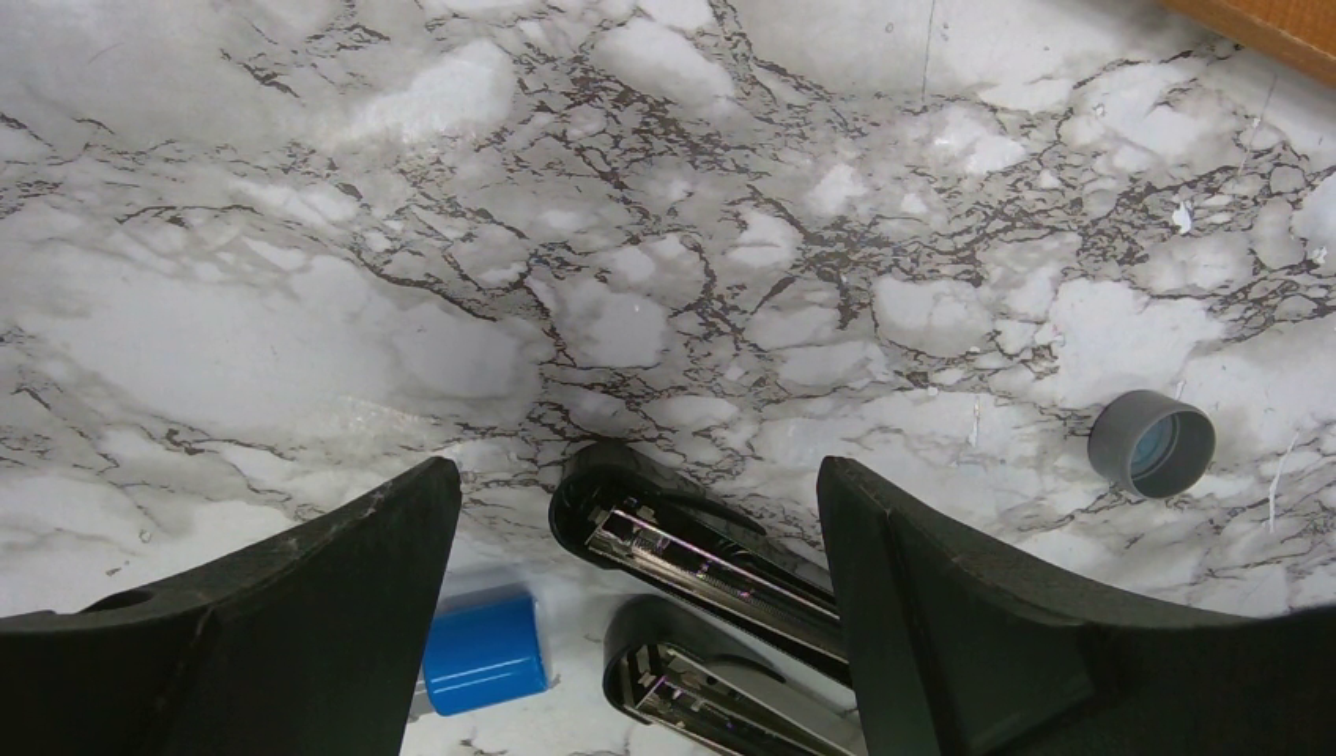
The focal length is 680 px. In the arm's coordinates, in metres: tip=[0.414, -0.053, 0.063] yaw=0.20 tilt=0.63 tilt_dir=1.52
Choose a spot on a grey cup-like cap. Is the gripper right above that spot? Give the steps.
Grey cup-like cap: pixel (1152, 433)
Where the gripper would land: (617, 409)
Error right in the picture: about 0.178 m
Error up in the picture: about -0.018 m
Picture right, in the arm's axes = (cos(yaw), sin(yaw)) = (cos(0.20), sin(0.20)) = (0.980, 0.199)
Picture up, in the arm's axes = (-sin(yaw), cos(yaw)) = (-0.199, 0.980)
Move = error right * picture right + error up * picture up = 0.178 * (0.980, 0.199) + (-0.018) * (-0.199, 0.980) = (0.178, 0.018) m
New position = tip + move = (0.414, -0.053) + (0.178, 0.018) = (0.592, -0.035) m
Distance to move = sqrt(0.178^2 + 0.018^2) = 0.179 m
Lined up (within 0.02 m)? 0.179 >= 0.02, so no
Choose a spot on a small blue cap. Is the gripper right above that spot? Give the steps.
Small blue cap: pixel (484, 657)
Where the gripper would land: (617, 409)
Error right in the picture: about -0.039 m
Error up in the picture: about -0.063 m
Picture right, in the arm's axes = (cos(yaw), sin(yaw)) = (cos(0.20), sin(0.20)) = (0.980, 0.199)
Picture up, in the arm's axes = (-sin(yaw), cos(yaw)) = (-0.199, 0.980)
Move = error right * picture right + error up * picture up = -0.039 * (0.980, 0.199) + (-0.063) * (-0.199, 0.980) = (-0.026, -0.070) m
New position = tip + move = (0.414, -0.053) + (-0.026, -0.070) = (0.388, -0.123) m
Distance to move = sqrt((-0.026)^2 + (-0.070)^2) = 0.075 m
Lined up (within 0.02 m)? 0.075 >= 0.02, so no
